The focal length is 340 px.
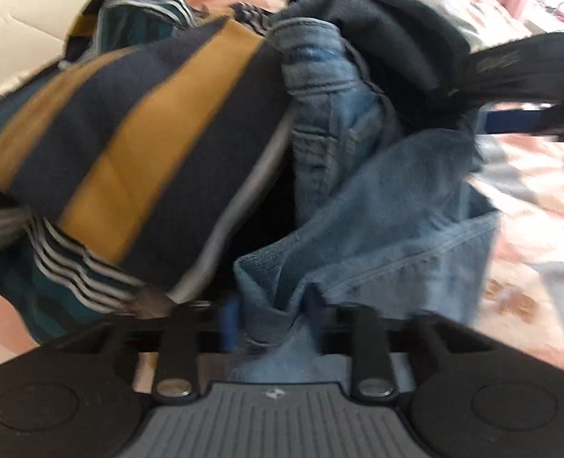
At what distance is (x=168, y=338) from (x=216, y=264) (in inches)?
2.61

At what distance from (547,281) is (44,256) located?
48.2 centimetres

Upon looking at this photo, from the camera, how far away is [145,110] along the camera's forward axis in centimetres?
12.7

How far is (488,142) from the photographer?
1.425 feet

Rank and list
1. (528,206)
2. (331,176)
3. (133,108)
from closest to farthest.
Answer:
(133,108) → (331,176) → (528,206)

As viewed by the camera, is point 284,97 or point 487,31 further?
point 487,31

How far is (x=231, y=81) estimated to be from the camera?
14.5 cm

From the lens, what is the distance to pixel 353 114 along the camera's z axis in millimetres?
159

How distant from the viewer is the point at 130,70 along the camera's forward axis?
131mm

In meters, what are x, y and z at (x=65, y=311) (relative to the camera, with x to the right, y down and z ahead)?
(-0.107, 0.043, 0.146)

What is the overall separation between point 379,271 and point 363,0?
0.182m

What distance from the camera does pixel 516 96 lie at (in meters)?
0.134

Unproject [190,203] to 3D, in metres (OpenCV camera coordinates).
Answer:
(-0.036, -0.010, 0.134)

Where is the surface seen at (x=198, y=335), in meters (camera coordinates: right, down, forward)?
(-0.021, 0.028, 0.085)

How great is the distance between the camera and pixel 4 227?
0.123 meters

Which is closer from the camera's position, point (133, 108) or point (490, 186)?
point (133, 108)

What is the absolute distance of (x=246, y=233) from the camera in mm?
157

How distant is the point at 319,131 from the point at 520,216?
14.79 inches

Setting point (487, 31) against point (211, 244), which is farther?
point (487, 31)

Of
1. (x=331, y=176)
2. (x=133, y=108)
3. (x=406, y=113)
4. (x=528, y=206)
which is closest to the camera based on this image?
(x=133, y=108)

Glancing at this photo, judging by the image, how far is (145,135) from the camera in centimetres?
12.6

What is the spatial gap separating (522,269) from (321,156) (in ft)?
1.108
